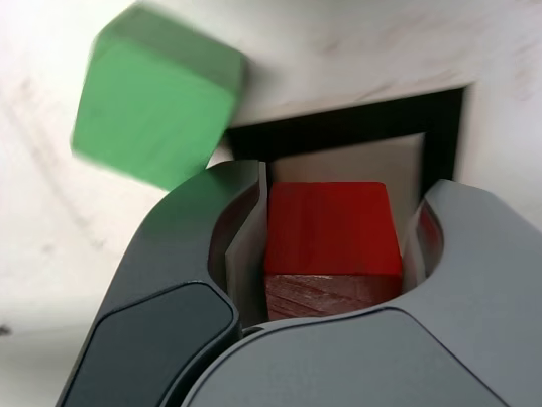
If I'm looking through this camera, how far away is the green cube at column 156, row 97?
Roughly 108 millimetres from the viewpoint.
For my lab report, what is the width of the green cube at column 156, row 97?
roughly 39 millimetres
